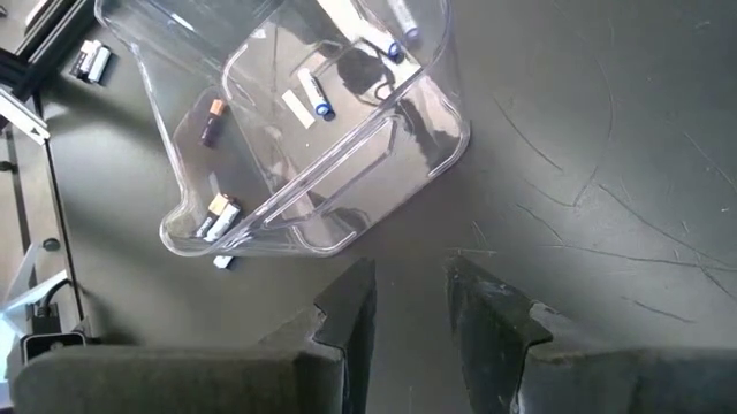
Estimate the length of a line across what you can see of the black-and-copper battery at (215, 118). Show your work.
True size ≈ 4.4 cm
Edge pixels: (206, 146), (222, 100)
Size in the image = √((222 - 206)² + (146 - 100)²) = 49 px
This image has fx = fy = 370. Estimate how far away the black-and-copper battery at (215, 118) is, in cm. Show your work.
Depth = focal length × true size / size in the image = 370 × 4.4 / 49 = 33.2 cm
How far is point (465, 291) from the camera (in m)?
0.083
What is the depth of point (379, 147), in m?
0.170
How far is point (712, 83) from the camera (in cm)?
19.0
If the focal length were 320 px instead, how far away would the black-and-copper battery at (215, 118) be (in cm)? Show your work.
Depth = focal length × true size / size in the image = 320 × 4.4 / 49 = 28.7 cm
